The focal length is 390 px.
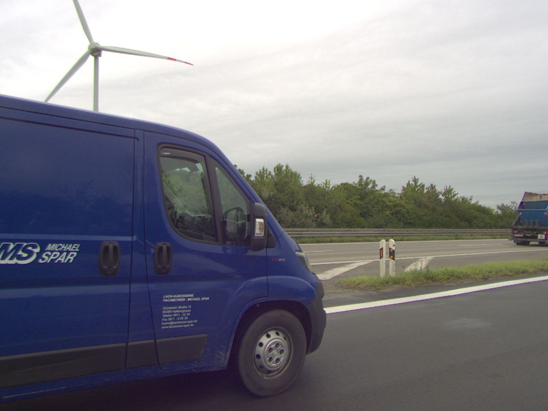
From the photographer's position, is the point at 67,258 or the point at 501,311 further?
the point at 501,311

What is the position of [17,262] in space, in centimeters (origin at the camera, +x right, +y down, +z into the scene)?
(-155, 33, 220)

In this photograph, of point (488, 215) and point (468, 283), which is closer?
point (468, 283)

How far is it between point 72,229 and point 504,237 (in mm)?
32106

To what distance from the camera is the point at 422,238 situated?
104ft

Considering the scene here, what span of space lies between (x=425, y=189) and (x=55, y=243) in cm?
4606

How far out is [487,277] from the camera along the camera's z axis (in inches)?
411

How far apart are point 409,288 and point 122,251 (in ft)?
23.0

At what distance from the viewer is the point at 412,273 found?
989 centimetres

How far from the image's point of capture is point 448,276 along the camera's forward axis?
34.6ft

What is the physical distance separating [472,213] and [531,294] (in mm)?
41143

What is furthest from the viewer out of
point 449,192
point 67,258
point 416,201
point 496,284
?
point 449,192

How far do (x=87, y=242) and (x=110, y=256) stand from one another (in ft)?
0.61

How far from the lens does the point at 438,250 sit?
64.8 ft

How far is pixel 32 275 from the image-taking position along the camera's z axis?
224 centimetres

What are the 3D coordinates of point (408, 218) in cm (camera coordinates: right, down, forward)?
(1225, 122, 3704)

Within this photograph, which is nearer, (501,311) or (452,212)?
(501,311)

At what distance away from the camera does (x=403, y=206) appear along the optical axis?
3718cm

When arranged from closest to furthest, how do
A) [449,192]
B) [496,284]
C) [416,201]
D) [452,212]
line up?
[496,284] < [416,201] < [452,212] < [449,192]

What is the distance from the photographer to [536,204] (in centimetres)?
2795

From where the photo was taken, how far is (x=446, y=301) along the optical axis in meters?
7.73

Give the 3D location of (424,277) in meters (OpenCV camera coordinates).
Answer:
(3.70, 1.74, 9.97)

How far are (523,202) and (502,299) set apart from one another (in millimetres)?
24634
